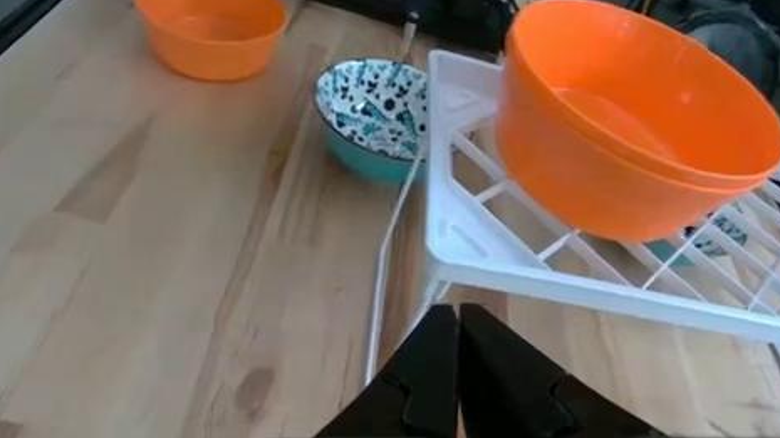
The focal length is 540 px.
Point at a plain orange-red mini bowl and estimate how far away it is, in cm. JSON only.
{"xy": [210, 12], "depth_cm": 50.0}
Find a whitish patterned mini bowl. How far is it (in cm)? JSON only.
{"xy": [371, 98], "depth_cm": 45.5}
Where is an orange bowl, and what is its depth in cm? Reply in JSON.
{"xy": [628, 89], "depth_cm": 26.8}
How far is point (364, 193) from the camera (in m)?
0.421
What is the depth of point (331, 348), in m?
0.328
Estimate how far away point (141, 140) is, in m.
0.396
